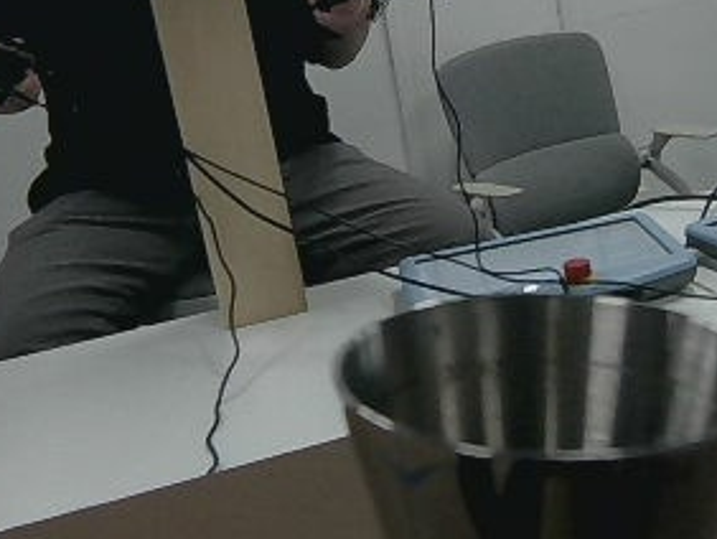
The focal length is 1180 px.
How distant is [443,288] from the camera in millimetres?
1231

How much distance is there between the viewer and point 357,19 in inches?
61.36

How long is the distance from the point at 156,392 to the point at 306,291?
29.0 cm

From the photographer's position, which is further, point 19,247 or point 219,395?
point 19,247

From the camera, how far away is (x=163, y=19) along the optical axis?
1248mm

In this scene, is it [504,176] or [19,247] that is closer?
[19,247]

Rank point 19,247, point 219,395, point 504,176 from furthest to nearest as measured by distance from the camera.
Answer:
point 504,176 → point 19,247 → point 219,395

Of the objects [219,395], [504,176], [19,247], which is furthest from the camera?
[504,176]

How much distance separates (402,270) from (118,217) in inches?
17.52

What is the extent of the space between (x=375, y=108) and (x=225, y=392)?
1.575 meters

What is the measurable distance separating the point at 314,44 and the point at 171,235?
0.352m

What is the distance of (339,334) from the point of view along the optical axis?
4.139 feet

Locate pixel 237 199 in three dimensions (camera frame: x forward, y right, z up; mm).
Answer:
(1309, -132, 77)

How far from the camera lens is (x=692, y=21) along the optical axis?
2798mm

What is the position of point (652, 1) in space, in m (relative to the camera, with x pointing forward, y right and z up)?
(2.762, 0.705, 0.644)

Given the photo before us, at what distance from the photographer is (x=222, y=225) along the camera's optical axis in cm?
131.0

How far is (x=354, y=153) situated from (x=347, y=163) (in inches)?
1.63

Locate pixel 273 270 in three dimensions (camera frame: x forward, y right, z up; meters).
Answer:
(1.336, -0.094, -0.001)

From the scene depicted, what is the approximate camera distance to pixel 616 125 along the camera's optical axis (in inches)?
103.95

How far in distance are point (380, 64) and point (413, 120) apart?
150mm

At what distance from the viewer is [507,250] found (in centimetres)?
133.6

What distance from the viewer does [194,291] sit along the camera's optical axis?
5.386 feet
